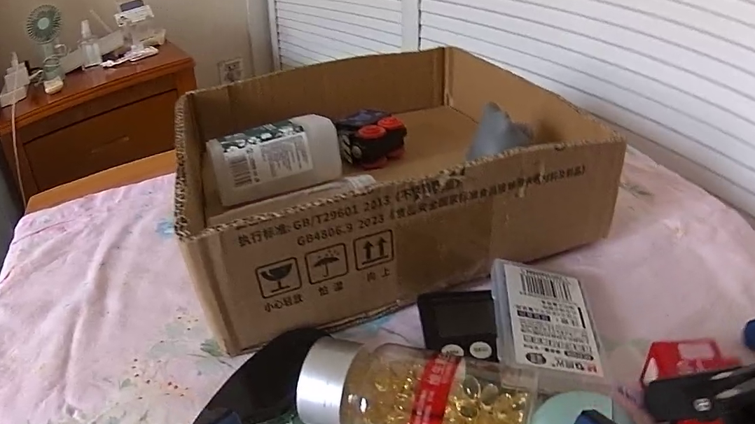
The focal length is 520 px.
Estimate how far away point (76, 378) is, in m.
0.24
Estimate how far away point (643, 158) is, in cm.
42.5
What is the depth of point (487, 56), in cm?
71.4
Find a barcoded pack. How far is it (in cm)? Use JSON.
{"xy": [550, 322], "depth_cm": 25.0}
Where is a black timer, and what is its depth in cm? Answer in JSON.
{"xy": [457, 322], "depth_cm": 26.3}
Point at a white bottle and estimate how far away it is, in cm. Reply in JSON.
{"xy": [274, 158], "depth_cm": 31.3}
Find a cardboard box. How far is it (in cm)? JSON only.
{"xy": [414, 249], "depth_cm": 26.1}
